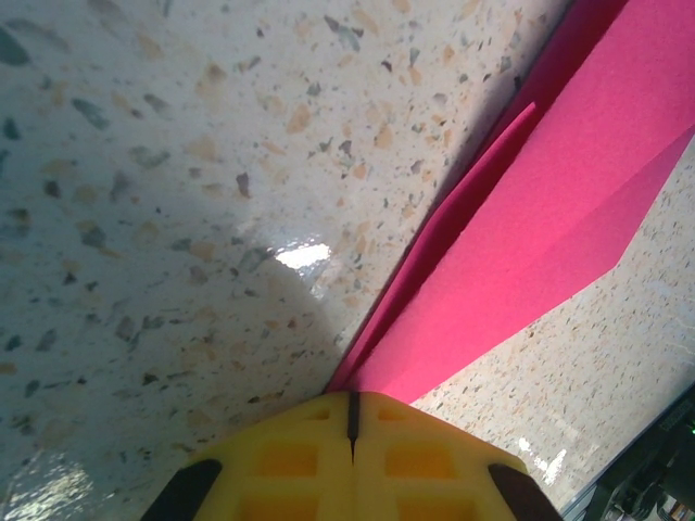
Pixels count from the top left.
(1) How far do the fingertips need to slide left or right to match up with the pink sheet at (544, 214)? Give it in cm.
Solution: right by 4.7
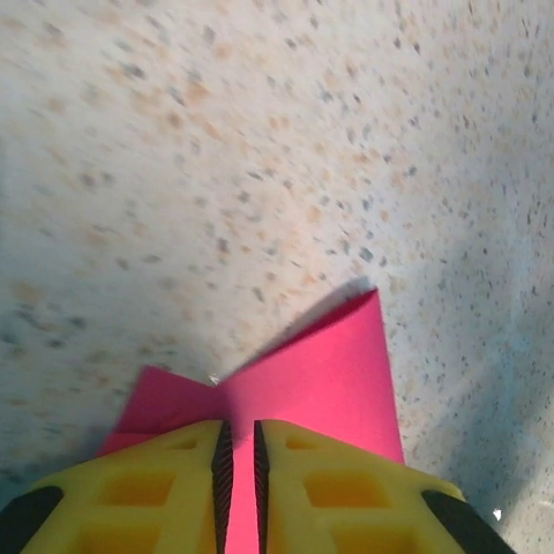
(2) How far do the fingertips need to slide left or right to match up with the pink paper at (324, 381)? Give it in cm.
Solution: right by 2.1
